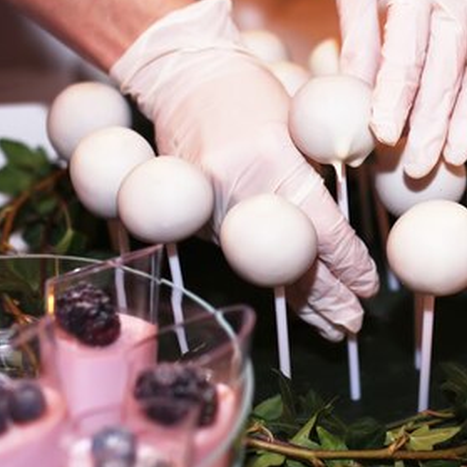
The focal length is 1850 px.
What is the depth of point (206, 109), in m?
0.83
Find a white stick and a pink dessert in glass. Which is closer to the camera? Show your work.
White stick: at (350, 335), depth ≈ 82.5 cm
Pink dessert in glass: at (96, 347), depth ≈ 67.3 cm
Depths: 67.3 < 82.5
Closer to the camera: pink dessert in glass
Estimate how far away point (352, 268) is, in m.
0.81
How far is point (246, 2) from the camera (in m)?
1.29
